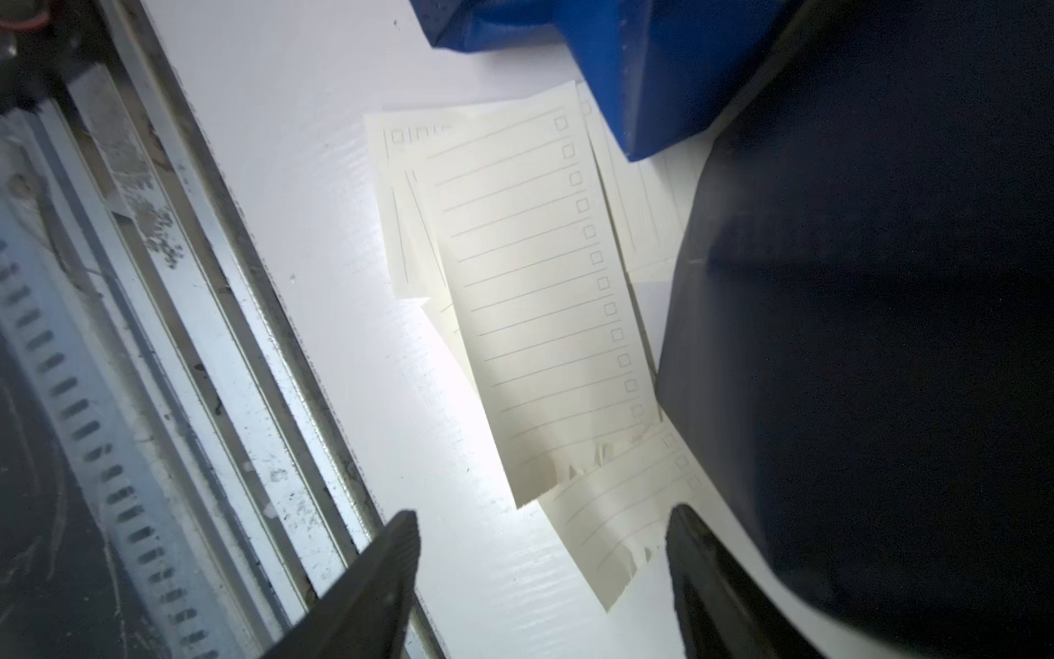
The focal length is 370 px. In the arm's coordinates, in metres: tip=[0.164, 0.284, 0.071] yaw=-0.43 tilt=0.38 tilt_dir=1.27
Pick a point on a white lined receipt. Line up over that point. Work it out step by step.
White lined receipt: at (506, 184)
Spot straight below the gripper: (546, 433)
Offset right in the picture ≈ -0.017 m
Offset up in the picture ≈ 0.100 m
Picture right, in the arm's axes = (cos(yaw), sin(yaw)) = (cos(-0.43), sin(-0.43)) = (0.909, -0.417)
Picture up, in the arm's axes = (-sin(yaw), cos(yaw)) = (0.417, 0.909)
Move = offset right × picture right + offset up × picture up = -0.017 × (0.909, -0.417) + 0.100 × (0.417, 0.909) = (0.026, 0.098) m
Target = tip + move = (0.164, 0.284) + (0.026, 0.098) = (0.190, 0.382) m
Distance to move = √(0.026² + 0.098²) = 0.101 m
Lined up already (within 0.02 m)? 0.101 ≥ 0.02, so no
